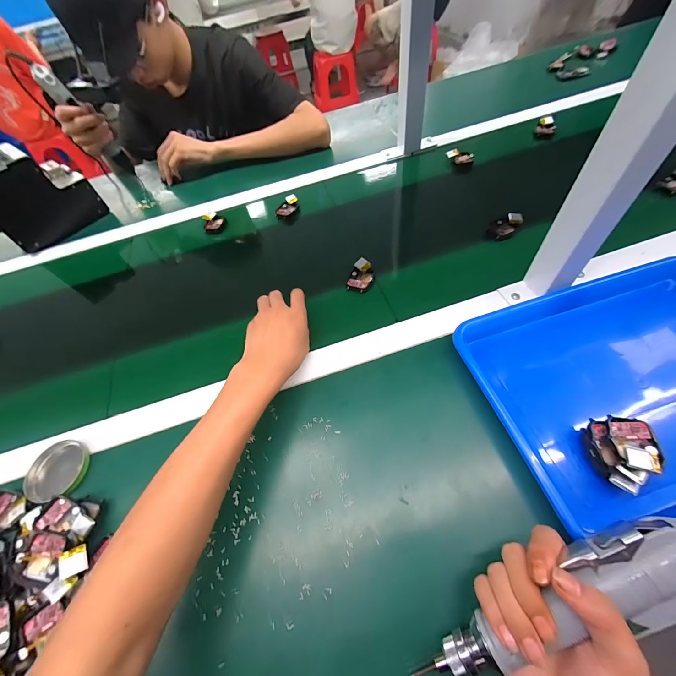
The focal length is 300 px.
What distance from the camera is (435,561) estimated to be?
27.1 centimetres

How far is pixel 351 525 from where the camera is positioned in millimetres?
294

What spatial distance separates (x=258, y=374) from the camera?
314mm

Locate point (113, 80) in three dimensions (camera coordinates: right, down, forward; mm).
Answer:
(-414, -475, 560)

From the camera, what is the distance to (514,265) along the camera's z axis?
407mm

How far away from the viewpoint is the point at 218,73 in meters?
0.720

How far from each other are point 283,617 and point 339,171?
712mm

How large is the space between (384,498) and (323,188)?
584 mm

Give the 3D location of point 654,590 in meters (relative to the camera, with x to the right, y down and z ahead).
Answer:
(0.198, 0.158, 0.190)

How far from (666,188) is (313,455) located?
2.367ft

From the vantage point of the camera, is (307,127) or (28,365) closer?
(307,127)

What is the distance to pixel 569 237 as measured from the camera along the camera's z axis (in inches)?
13.30

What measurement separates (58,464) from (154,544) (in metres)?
0.258

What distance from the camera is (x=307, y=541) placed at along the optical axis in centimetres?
29.2

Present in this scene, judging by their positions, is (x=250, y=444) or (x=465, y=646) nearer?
(x=465, y=646)

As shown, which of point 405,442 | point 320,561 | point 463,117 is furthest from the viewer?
point 463,117

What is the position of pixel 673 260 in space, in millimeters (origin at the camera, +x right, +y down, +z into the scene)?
(436, -100, 393)

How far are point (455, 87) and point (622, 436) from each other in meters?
1.117

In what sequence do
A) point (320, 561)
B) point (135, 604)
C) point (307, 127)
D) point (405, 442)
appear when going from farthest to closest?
point (307, 127) > point (405, 442) > point (320, 561) > point (135, 604)

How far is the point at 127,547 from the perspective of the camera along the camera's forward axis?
0.692ft

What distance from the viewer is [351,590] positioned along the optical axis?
0.268 metres

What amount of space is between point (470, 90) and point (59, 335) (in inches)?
77.38

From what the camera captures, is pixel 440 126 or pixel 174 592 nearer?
pixel 174 592
